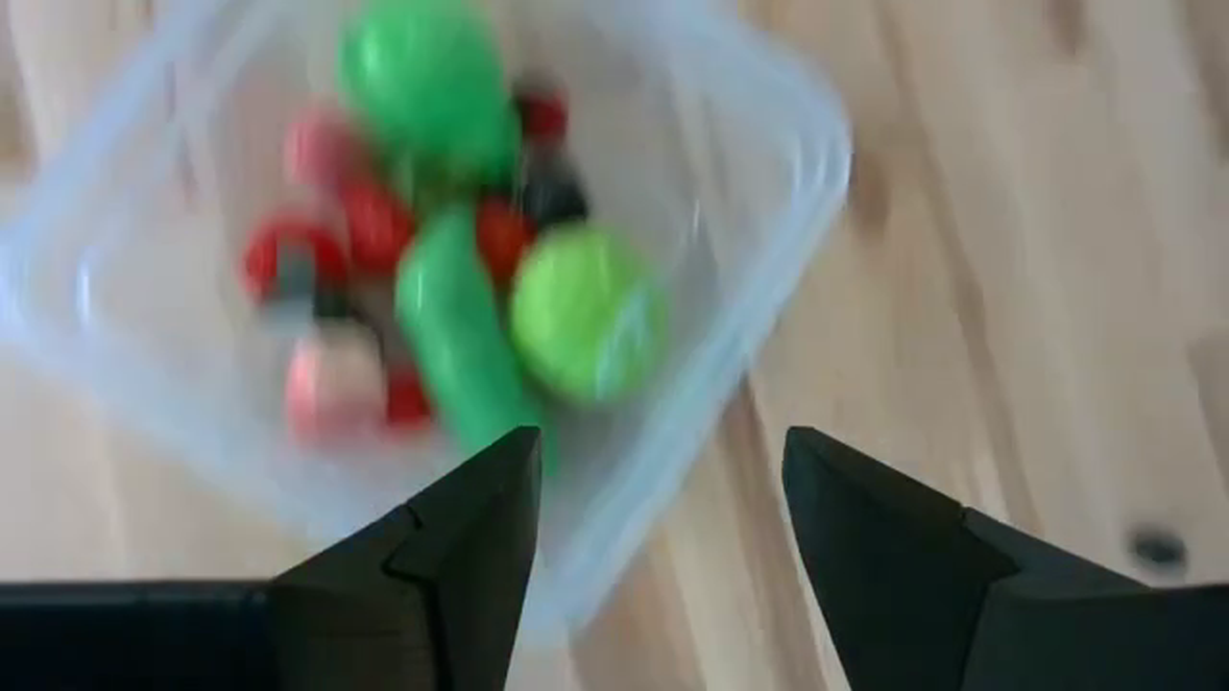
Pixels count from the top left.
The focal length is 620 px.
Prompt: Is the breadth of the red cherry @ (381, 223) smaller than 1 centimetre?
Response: No

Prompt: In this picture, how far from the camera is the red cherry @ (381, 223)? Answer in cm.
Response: Roughly 19.9 centimetres.

